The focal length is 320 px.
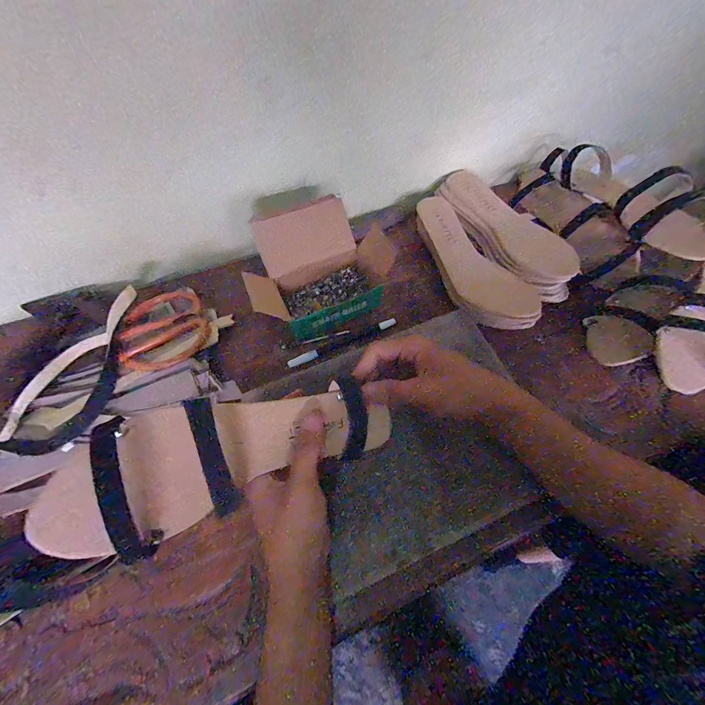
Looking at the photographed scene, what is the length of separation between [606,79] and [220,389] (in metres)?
0.603

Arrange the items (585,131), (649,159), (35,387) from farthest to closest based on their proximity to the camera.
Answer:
(585,131) → (649,159) → (35,387)

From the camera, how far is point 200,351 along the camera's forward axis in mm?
363

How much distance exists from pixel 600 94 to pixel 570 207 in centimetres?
13.6

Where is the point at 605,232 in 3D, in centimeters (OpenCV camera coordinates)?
(32.7, -15.5, 41.5)

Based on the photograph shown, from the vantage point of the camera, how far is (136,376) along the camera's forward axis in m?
0.339

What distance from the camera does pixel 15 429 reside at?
31.7cm

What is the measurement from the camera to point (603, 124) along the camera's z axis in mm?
434

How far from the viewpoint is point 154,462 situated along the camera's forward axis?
0.711 ft

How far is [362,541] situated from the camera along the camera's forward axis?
296mm

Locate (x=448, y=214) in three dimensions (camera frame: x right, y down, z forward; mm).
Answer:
(137, -198, 461)

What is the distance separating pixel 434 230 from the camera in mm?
452

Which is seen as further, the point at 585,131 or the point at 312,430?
the point at 585,131

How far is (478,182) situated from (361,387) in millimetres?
382

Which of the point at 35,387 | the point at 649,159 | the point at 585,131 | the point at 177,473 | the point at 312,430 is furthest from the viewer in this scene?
the point at 585,131

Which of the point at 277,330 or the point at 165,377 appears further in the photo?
the point at 277,330

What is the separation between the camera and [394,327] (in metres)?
0.410

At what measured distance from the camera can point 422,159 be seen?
0.491m

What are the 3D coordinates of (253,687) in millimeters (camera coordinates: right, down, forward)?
(-75, 256, 245)

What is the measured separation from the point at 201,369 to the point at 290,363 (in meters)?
0.096

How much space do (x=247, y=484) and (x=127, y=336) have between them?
0.242 metres

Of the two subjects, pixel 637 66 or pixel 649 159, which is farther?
pixel 649 159

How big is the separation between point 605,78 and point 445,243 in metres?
0.273
